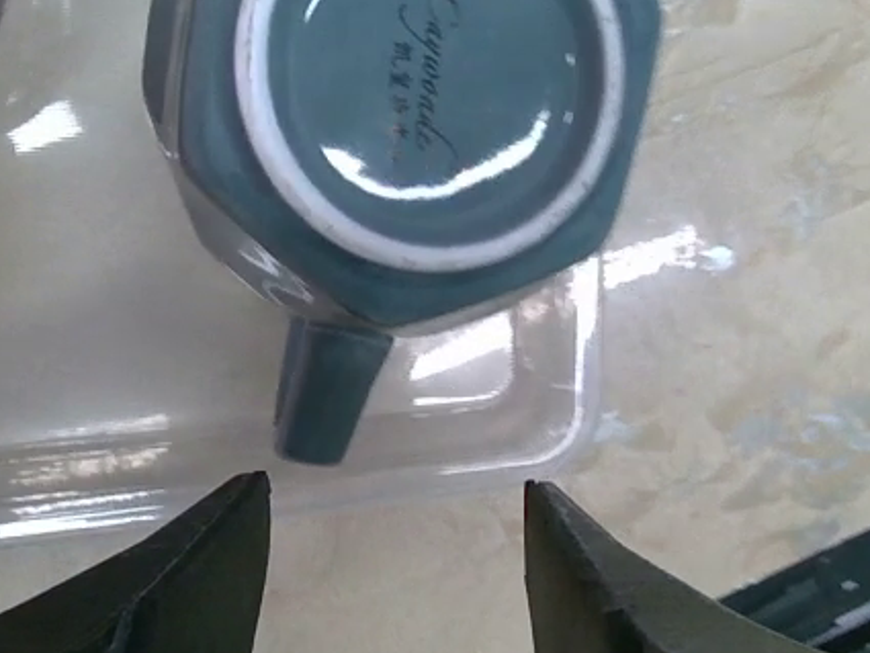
what sideways move puts the gripper in line with the light blue mug located at 400,54?
Probably 0.4cm right.
By how much should the gripper move forward to bring its tips level with the light blue mug located at 400,54?
I'd say 0.7cm.
